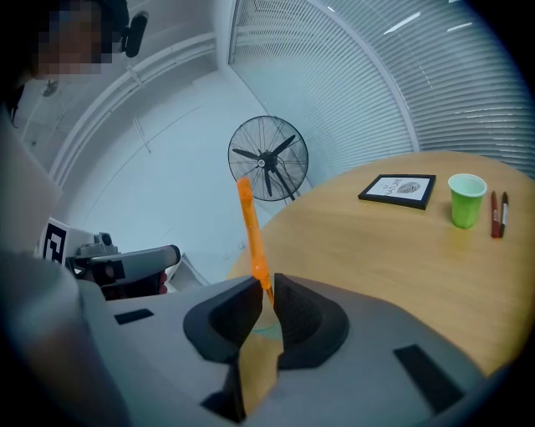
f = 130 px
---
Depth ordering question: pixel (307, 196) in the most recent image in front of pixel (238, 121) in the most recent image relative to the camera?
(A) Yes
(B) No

(A)

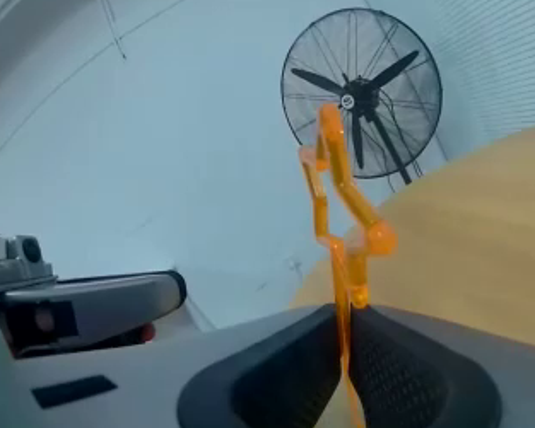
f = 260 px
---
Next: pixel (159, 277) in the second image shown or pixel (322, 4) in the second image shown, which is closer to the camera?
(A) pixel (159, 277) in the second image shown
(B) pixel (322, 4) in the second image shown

(A)

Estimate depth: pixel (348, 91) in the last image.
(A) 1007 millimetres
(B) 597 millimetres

(A)

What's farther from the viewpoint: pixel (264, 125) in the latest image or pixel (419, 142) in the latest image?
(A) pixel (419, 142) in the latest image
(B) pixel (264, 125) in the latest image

(B)

